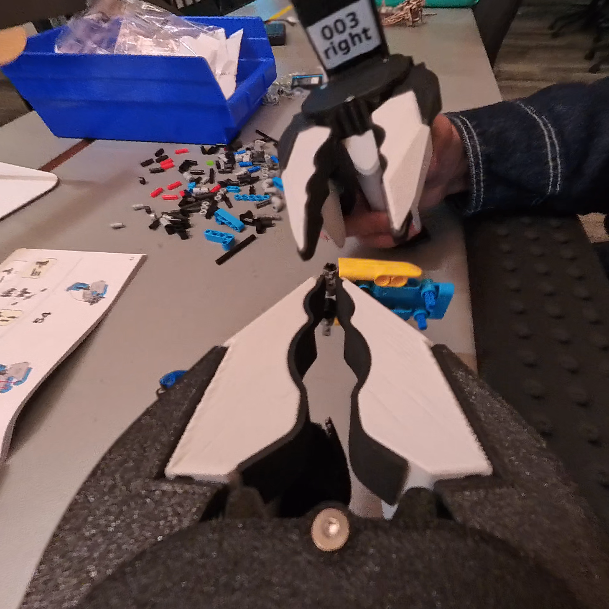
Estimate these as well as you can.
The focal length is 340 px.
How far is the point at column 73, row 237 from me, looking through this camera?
Around 35.8 cm.

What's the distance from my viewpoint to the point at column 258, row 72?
Around 50.7 cm.

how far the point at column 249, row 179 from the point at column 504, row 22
Around 75.1 cm.

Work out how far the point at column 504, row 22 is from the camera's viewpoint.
Around 70.7 cm.

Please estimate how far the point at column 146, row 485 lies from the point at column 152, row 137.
Around 52.8 cm.

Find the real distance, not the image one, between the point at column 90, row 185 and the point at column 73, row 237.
Around 10.3 cm.

